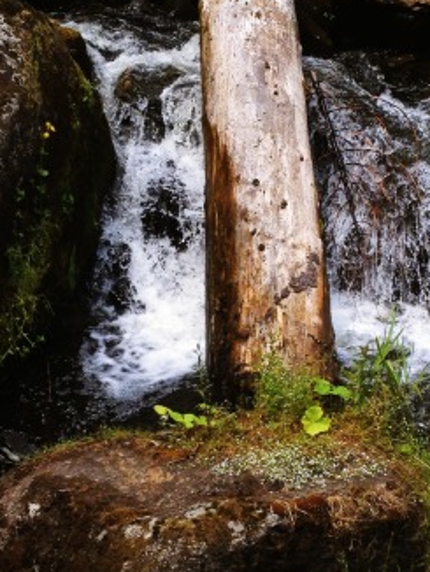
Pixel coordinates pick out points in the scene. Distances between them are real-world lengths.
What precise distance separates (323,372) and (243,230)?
3.54ft

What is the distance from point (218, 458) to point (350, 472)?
68cm

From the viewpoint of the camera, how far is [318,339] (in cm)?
535

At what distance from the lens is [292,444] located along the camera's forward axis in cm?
471

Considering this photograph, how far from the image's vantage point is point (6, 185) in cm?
577

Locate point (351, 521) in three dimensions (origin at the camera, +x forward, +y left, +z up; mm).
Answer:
(4229, -652, -1123)

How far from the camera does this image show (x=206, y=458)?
465 centimetres

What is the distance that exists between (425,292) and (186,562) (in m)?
3.59

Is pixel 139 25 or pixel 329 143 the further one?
pixel 139 25

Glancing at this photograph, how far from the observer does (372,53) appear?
29.9ft

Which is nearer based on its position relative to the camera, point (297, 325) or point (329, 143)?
point (297, 325)

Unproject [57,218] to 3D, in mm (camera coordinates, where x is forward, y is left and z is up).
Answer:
(6194, 1069, 454)

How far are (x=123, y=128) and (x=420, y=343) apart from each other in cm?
302

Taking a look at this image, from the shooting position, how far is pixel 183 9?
9.43 m

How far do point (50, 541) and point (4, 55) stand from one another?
330cm

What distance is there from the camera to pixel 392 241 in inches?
278

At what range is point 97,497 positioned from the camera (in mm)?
4353

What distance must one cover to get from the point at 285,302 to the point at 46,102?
84.9 inches

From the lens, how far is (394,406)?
5240mm

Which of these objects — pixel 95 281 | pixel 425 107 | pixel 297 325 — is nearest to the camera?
pixel 297 325

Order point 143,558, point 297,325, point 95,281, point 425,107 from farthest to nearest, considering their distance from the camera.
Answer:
1. point 425,107
2. point 95,281
3. point 297,325
4. point 143,558

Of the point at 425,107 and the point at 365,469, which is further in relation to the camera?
the point at 425,107

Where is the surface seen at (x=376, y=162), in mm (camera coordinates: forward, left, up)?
(7493, -1335, 1017)
